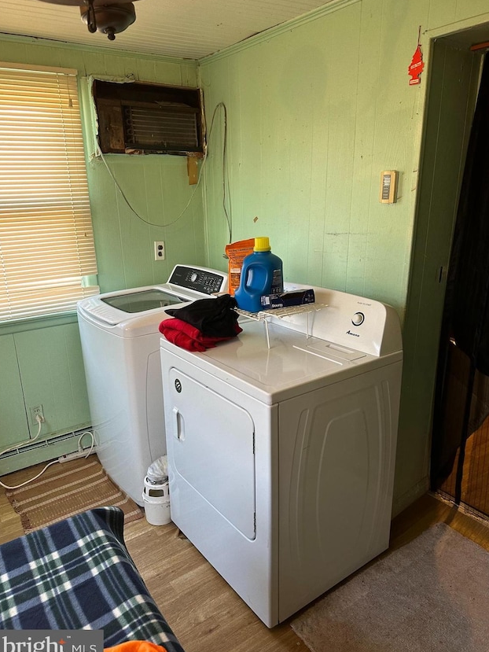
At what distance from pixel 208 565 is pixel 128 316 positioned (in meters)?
1.15

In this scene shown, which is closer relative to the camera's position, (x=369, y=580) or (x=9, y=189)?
(x=369, y=580)

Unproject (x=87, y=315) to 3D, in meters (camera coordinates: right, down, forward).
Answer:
(-0.79, -0.05, 2.32)

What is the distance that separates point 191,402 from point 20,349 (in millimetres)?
1229

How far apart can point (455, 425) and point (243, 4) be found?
205cm

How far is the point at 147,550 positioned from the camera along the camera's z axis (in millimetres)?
2036

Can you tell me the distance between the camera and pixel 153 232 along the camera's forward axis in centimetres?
277

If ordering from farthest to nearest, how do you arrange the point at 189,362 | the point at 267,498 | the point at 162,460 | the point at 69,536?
the point at 162,460
the point at 189,362
the point at 267,498
the point at 69,536

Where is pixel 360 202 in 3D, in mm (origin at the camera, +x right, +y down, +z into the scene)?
(487, -518, 1926)

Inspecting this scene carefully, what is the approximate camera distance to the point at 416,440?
2176 millimetres

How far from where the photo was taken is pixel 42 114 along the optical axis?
7.56 ft

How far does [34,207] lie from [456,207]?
203 cm

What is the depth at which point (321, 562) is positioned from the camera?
171cm

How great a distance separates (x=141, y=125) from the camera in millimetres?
2543

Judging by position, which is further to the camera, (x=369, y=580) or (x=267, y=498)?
(x=369, y=580)

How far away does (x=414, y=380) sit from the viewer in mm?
2071

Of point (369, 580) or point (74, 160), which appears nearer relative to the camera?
point (369, 580)

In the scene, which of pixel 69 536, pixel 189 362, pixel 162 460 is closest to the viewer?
pixel 69 536

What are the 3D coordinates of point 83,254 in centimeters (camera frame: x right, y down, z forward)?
(-89, -40, 256)

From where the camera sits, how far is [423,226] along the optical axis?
71.6 inches

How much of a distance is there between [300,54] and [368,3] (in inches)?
14.8

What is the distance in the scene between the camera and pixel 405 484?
2.20 meters

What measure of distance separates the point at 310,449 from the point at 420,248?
93 centimetres
